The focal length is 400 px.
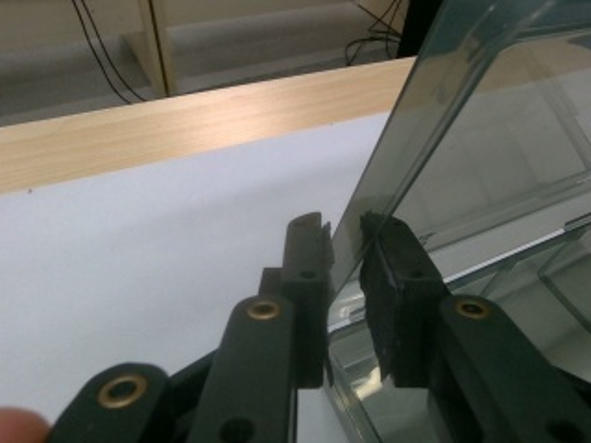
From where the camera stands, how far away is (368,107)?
366mm

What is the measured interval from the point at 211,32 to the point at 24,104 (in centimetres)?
81.3

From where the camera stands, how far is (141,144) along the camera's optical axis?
30.8cm

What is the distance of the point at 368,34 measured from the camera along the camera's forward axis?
1.914 metres

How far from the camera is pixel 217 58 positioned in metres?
1.649

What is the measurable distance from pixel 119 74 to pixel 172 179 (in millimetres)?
1414

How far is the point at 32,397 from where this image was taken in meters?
0.169

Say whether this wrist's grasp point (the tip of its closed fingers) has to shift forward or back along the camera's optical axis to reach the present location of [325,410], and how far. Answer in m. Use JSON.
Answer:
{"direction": "forward", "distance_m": 0.060}

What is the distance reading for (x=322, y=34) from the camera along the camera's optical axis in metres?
1.865

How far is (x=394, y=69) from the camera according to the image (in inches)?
16.27

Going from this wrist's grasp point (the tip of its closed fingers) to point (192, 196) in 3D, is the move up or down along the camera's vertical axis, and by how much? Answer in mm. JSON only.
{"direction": "up", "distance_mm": 23}

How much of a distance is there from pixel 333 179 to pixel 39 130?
0.228 metres

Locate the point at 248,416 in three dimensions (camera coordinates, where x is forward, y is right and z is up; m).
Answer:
(0.048, -0.006, -0.024)

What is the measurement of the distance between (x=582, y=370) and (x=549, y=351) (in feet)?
0.054

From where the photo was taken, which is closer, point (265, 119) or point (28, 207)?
point (28, 207)

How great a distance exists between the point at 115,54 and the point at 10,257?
154.7 cm

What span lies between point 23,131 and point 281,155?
20.0 centimetres

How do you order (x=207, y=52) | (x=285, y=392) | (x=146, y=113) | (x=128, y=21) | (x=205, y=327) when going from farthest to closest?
1. (x=207, y=52)
2. (x=128, y=21)
3. (x=146, y=113)
4. (x=205, y=327)
5. (x=285, y=392)

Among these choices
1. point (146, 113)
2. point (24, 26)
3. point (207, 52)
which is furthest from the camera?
point (207, 52)

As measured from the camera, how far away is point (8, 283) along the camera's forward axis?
20.1 centimetres

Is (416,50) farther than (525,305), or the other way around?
(416,50)

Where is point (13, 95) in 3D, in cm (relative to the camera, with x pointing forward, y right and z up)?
(136.5, -94.9, 42.7)

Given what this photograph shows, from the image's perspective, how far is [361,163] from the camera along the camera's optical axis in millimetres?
279

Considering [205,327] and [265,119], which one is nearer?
[205,327]

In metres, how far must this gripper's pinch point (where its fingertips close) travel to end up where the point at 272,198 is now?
0.142

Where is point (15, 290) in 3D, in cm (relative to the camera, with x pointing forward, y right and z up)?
(19.9, -13.7, -3.4)

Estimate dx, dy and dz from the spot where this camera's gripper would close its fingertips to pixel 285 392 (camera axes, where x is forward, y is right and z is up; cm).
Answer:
(-6.1, -1.4, -1.5)
